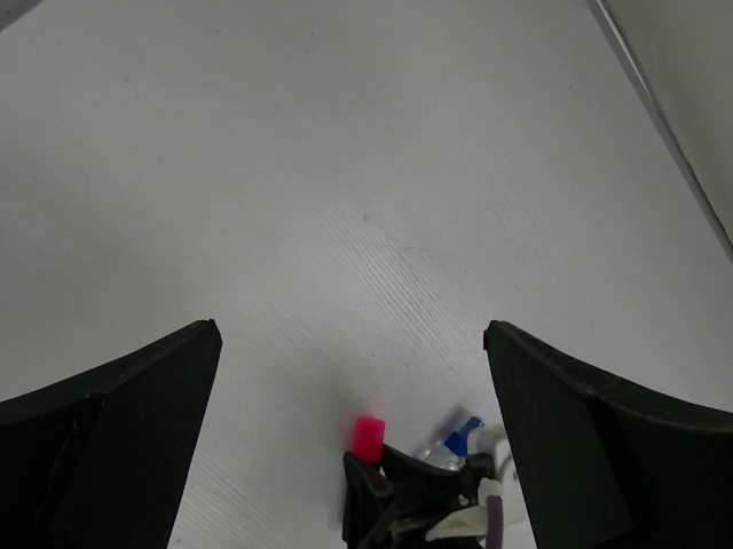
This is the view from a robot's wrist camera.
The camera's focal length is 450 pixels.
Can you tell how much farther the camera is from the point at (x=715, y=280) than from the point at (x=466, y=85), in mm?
122 millimeters.
